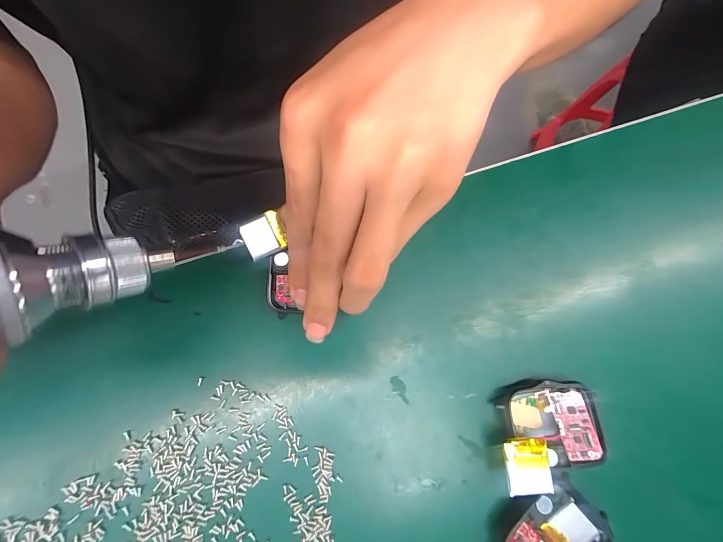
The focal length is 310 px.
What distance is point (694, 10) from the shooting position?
460 millimetres

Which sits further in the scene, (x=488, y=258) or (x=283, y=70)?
(x=283, y=70)

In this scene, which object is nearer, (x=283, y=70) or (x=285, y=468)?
(x=285, y=468)

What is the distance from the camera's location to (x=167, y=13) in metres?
0.188

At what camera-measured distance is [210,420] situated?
149 millimetres

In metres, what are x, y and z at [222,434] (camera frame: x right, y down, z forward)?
(-0.067, 0.079, 0.148)

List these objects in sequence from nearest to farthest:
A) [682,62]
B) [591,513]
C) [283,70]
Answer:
[591,513]
[283,70]
[682,62]

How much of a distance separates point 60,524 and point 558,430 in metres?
0.232

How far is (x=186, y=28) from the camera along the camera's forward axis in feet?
0.650

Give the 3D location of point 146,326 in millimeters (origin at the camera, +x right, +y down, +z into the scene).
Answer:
(-112, 29, 160)

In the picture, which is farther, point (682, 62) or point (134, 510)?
point (682, 62)

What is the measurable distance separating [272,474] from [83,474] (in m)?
0.088

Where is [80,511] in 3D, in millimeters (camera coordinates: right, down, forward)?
(-127, 109, 139)

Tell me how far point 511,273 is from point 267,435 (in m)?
0.152

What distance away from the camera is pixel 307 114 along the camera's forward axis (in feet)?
0.338

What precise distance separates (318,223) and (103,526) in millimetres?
167

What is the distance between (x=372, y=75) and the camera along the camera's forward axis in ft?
0.333

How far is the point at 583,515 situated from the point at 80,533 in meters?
0.223

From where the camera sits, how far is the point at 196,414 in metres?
0.150

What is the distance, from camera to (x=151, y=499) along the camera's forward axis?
0.460 feet

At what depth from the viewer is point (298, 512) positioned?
140mm

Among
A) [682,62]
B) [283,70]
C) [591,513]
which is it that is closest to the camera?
[591,513]

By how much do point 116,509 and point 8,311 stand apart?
4.64 inches
